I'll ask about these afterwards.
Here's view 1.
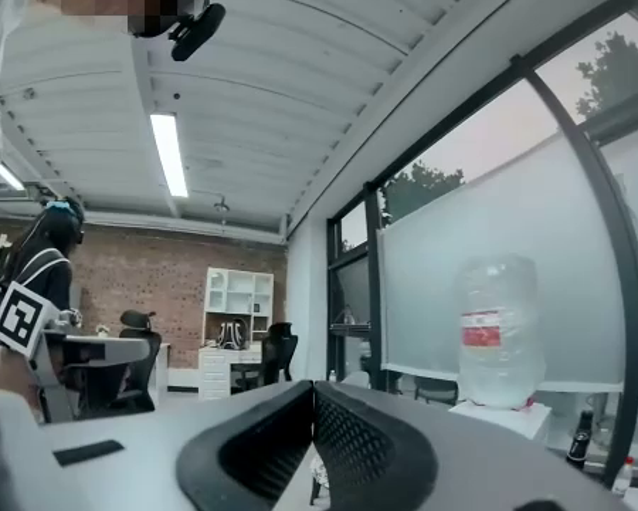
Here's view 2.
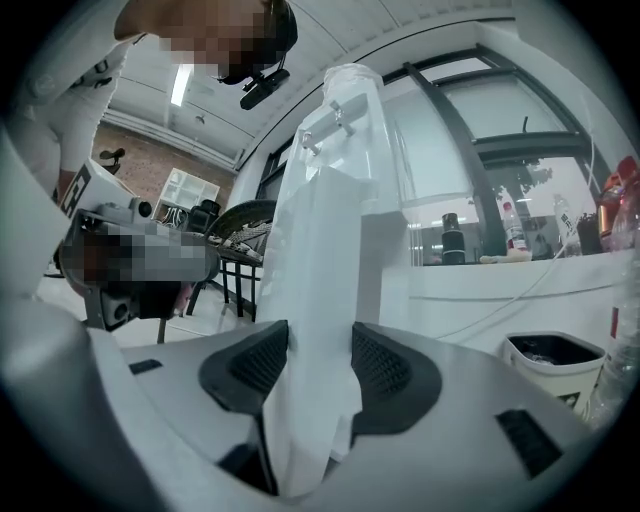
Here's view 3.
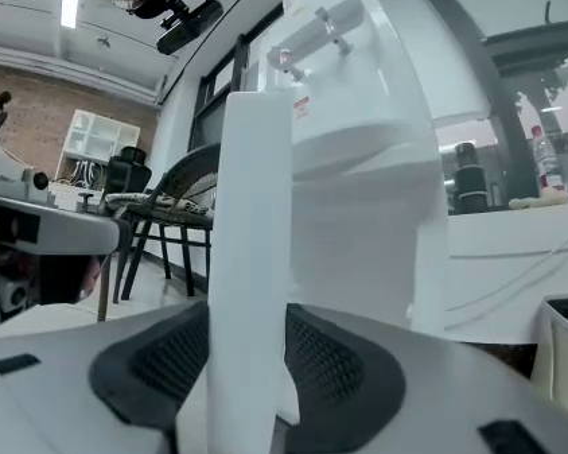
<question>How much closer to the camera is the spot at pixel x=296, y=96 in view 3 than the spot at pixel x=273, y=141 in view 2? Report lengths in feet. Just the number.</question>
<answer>6.3</answer>
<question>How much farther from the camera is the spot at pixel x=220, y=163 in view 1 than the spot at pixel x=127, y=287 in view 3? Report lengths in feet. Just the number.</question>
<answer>5.1</answer>
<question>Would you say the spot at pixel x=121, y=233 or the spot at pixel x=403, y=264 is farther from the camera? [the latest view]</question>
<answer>spot at pixel x=403, y=264</answer>
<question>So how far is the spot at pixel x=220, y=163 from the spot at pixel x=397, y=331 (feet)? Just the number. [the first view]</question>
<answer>8.3</answer>
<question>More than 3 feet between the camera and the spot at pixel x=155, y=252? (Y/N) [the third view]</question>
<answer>Y</answer>
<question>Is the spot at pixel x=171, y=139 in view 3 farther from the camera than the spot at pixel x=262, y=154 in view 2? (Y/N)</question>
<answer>N</answer>
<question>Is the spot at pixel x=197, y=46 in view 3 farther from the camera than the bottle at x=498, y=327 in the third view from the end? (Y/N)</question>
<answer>Y</answer>
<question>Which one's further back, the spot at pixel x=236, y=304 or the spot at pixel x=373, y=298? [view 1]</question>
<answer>spot at pixel x=236, y=304</answer>
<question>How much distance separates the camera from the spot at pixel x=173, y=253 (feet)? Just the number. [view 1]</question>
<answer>9.9</answer>
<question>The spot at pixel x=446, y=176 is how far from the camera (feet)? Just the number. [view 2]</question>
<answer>2.1</answer>
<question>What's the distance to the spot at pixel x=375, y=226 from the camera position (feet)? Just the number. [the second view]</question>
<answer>0.7</answer>
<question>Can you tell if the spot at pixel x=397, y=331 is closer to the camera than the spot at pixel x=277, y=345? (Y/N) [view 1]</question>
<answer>Y</answer>
